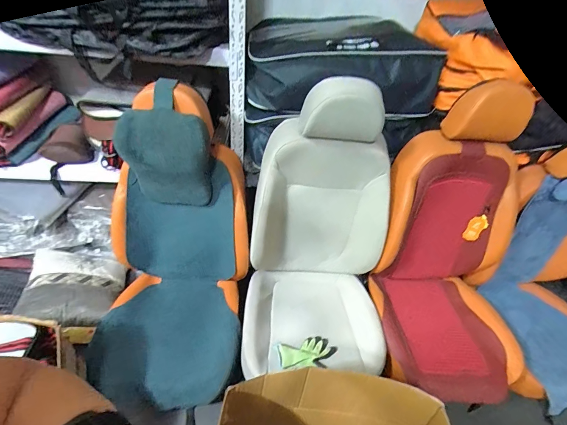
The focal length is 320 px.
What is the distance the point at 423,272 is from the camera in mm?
1368

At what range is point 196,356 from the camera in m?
1.197

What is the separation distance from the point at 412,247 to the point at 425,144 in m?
0.470

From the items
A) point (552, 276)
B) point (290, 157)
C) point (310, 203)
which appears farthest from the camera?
point (552, 276)

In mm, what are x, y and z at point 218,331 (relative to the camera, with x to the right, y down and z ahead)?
(-254, 469, 1260)

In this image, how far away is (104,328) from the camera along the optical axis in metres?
1.264

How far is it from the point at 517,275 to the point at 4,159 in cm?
229.8

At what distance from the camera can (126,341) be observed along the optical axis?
125.5 cm

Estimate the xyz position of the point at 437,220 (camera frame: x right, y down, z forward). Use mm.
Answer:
(608, 30, 1256)

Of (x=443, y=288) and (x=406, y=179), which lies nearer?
(x=406, y=179)

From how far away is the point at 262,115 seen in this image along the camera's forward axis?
3.683ft

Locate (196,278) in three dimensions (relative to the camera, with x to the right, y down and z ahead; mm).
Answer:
(-377, 287, 1393)

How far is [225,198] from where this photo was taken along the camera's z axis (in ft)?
3.888

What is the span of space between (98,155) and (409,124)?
120.6cm

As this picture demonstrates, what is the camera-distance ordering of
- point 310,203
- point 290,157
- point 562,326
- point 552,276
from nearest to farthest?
point 290,157, point 310,203, point 562,326, point 552,276

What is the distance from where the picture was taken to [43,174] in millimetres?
1360

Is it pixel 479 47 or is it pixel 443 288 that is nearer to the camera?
pixel 479 47

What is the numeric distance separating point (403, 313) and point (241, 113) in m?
0.968

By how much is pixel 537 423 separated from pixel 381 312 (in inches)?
26.99

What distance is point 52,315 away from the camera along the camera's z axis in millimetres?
1242

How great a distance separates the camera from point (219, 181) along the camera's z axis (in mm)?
1125

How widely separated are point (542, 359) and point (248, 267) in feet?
4.091

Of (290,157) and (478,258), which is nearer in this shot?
(290,157)
